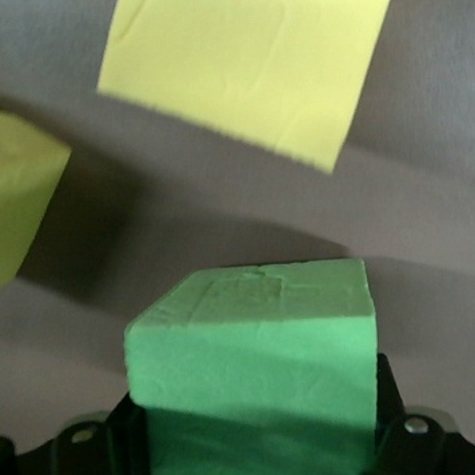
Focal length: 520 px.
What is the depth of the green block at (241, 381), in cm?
12.3
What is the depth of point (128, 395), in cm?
13.1
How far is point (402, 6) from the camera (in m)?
0.17
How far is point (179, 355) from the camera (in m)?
0.12
